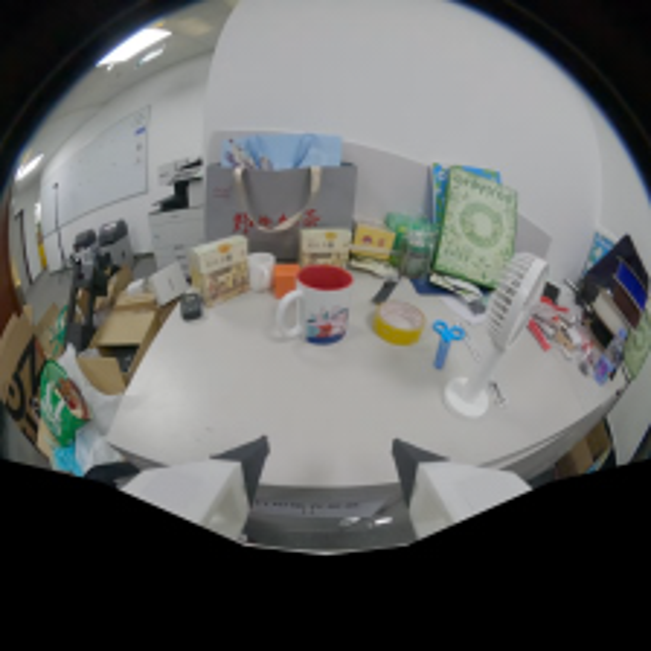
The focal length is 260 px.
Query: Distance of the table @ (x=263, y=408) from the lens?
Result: 0.282 m
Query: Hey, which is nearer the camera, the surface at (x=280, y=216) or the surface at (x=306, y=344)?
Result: the surface at (x=306, y=344)
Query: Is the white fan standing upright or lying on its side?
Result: Standing upright
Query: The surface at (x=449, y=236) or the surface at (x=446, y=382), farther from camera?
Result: the surface at (x=449, y=236)
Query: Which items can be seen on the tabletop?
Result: There is a mug with a red interior, a roll of yellow tape, blue-handled scissors, a small white fan, a grey paper bag, a green patterned box or book and several small boxes.
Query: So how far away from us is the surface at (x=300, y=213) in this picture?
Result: 0.463 m
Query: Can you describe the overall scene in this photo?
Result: A pale tabletop in an office-like room holds a mix of everyday items, with a light-coloured partition behind it. Cardboard boxes and bags are piled to the left, and a whiteboard hangs on the wall in the background. The two jaws of a gripper show at the bottom of the view.
